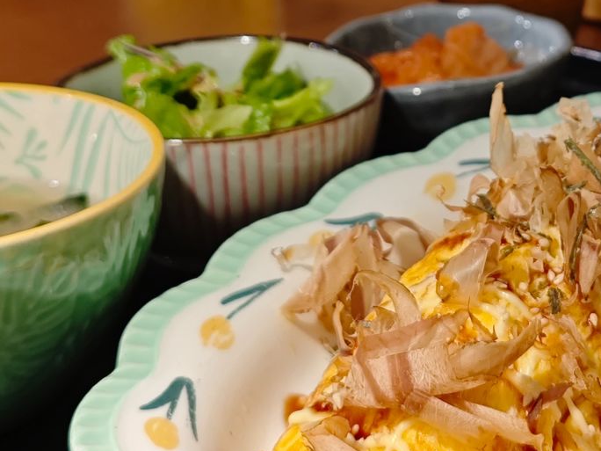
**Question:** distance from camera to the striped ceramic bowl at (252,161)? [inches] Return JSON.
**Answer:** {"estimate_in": 25.8}

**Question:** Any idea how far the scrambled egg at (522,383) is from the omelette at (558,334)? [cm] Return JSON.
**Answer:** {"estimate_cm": 1.9}

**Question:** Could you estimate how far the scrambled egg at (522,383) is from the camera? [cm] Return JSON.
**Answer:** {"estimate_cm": 54.8}

